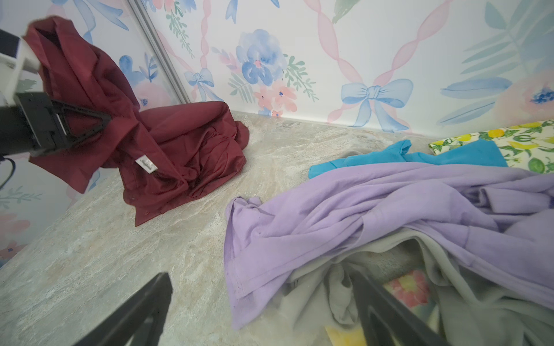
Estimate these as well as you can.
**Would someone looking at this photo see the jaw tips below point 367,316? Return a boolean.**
false

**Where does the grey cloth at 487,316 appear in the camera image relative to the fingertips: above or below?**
below

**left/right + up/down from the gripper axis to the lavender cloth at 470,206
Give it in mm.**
right by 231 mm; down by 39 mm

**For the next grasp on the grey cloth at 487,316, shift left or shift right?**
right

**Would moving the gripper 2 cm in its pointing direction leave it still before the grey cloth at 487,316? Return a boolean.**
true

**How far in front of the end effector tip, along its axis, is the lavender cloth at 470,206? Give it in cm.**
approximately 11.1 cm

